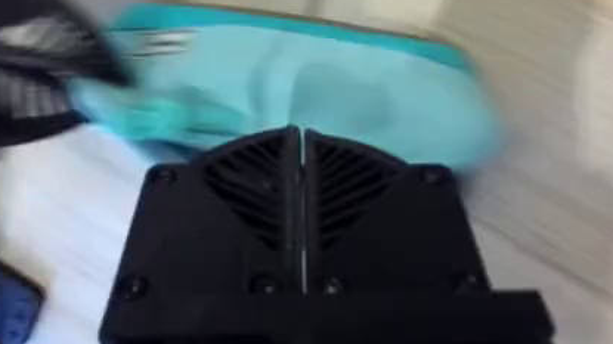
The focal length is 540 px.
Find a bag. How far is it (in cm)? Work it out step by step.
Position in the image: (316, 90)
Opposite edges: (139, 81), (488, 96)
Apparent size = sqrt((488 - 139)**2 + (96 - 81)**2) = 349 px
Physical size ~ 17.2 cm
Distance from the camera = focal length * physical size / apparent size = 540 * 17.2 / 349 = 26.6 cm
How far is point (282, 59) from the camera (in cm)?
27.5
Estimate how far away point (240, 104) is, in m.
0.26
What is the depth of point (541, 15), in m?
0.28
